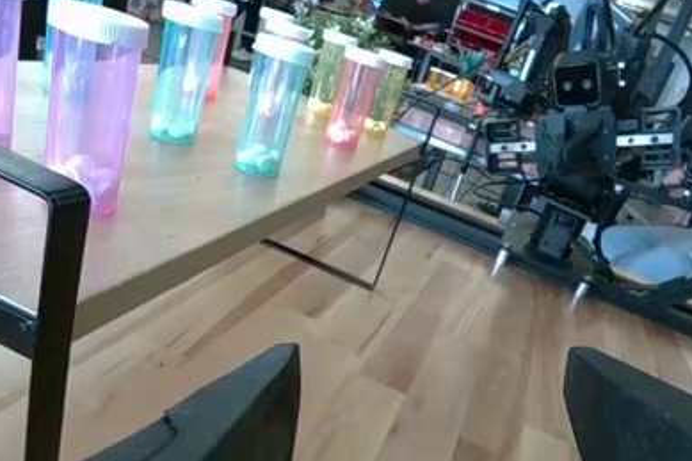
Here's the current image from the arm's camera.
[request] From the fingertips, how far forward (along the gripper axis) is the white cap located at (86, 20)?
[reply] around 7.6 cm
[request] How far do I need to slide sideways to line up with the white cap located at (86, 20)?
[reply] left: 9.5 cm
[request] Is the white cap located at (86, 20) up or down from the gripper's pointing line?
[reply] up
